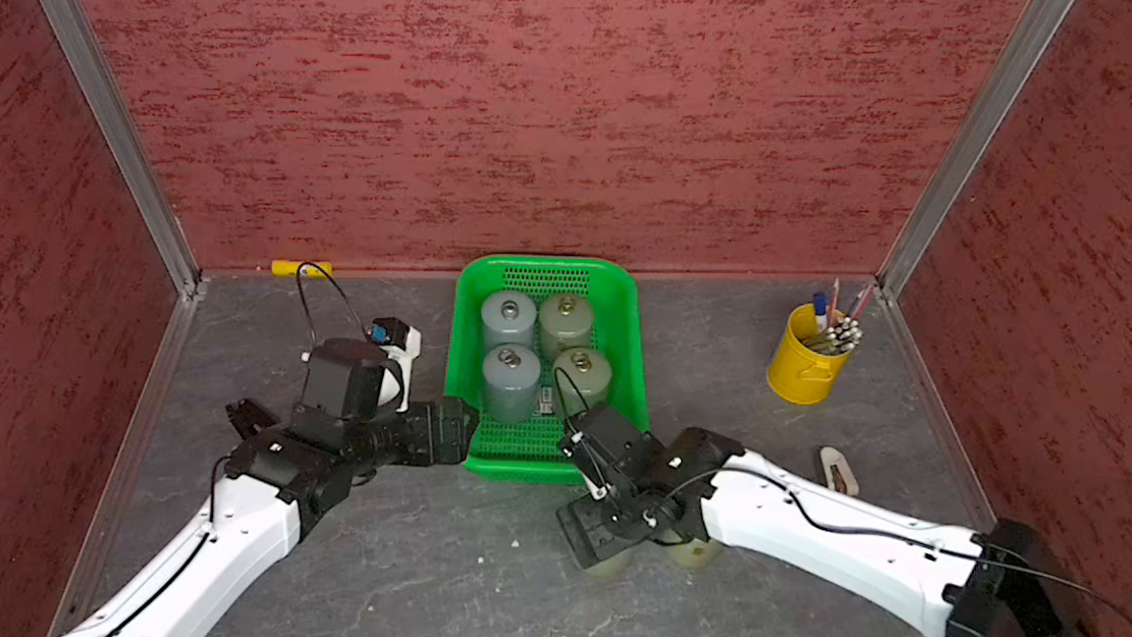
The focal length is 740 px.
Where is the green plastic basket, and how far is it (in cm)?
(609, 284), 111.1 cm
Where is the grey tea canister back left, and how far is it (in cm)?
(507, 317), 105.9 cm
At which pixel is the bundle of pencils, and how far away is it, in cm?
(836, 332), 94.1 cm
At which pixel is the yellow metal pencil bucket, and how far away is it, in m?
(799, 372), 1.018 m
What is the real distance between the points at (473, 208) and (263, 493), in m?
0.71
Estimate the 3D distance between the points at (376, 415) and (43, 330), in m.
0.49
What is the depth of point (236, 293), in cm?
121.1
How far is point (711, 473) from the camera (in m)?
0.58
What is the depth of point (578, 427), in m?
0.66
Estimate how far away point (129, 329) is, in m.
1.10
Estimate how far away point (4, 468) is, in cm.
82.7
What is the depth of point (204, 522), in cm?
51.9
